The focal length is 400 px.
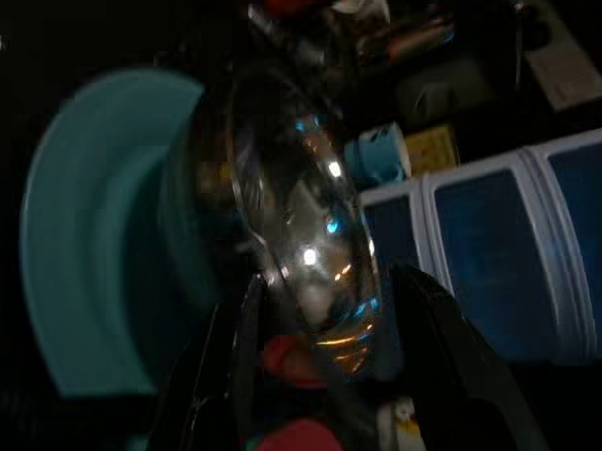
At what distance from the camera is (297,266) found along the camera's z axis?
0.238 meters

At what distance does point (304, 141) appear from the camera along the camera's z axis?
0.253 m

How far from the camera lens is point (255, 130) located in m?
0.218

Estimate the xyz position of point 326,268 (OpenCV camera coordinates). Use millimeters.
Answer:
(16, 26, 250)

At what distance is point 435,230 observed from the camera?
1.276 feet

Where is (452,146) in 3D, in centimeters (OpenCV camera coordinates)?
(22.2, -11.7, 58.7)

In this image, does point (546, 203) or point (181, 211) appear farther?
point (546, 203)

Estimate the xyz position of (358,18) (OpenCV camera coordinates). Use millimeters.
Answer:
(83, -304, 580)

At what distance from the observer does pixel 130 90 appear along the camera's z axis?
198 mm

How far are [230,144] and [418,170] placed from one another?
50.9 cm

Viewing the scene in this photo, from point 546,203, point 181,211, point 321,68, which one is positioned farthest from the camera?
point 321,68

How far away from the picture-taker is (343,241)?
26.6 cm

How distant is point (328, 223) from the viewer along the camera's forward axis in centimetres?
26.5

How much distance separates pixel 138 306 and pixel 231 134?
9.3 centimetres

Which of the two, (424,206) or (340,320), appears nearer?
(340,320)

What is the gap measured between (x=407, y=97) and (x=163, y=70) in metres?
0.429

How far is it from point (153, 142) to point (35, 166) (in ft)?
0.269

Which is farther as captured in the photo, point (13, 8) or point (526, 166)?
point (526, 166)

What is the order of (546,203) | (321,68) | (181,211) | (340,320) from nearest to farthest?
(181,211) < (340,320) < (546,203) < (321,68)

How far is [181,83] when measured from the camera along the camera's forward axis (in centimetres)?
23.7

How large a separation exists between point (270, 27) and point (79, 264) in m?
0.352

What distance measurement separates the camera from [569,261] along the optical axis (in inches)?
13.57

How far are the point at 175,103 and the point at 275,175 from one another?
0.072m
